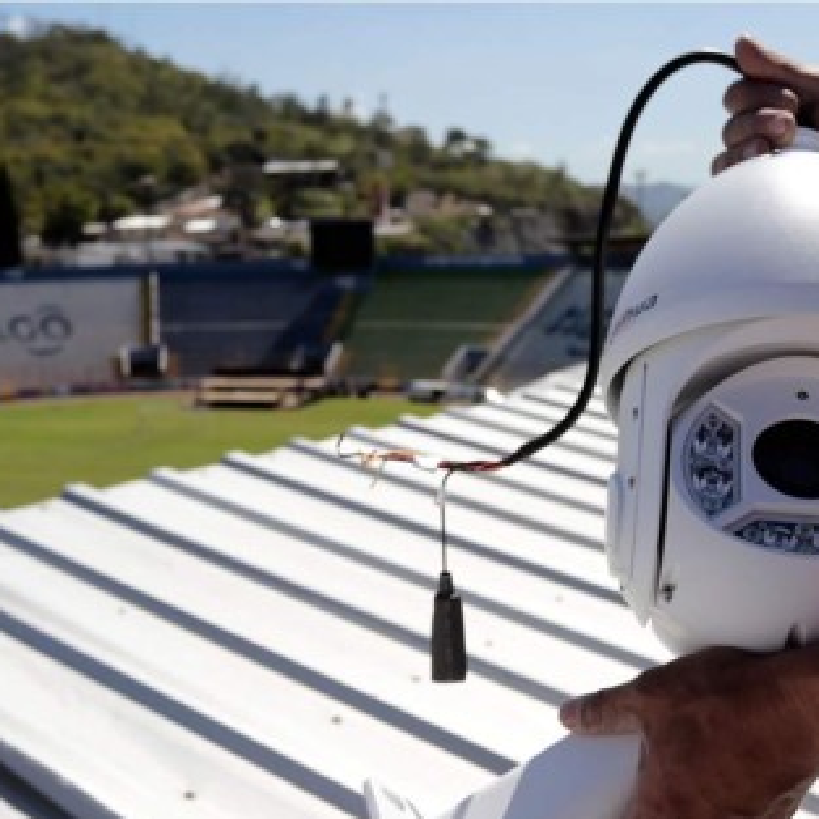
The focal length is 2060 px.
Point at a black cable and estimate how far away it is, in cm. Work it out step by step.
Pixel: (446, 590)
Edges: (435, 679), (697, 51)
Apparent size = sqrt((697 - 435)^2 + (679 - 51)^2) = 680 px
Physical size ≈ 48.3 cm
Depth = focal length * physical size / apparent size = 2060 * 48.3 / 680 = 146.3 cm
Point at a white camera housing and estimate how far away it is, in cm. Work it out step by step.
Pixel: (791, 412)
Edges: (765, 647), (817, 155)
Apparent size = sqrt((817 - 765)^2 + (647 - 155)^2) = 495 px
Physical size ≈ 28.3 cm
Depth = focal length * physical size / apparent size = 2060 * 28.3 / 495 = 117.8 cm
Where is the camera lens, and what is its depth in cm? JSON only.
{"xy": [804, 459], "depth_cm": 116.8}
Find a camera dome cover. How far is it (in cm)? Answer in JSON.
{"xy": [796, 262], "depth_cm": 116.6}
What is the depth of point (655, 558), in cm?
119.3
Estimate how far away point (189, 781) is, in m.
2.005
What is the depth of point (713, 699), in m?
1.153
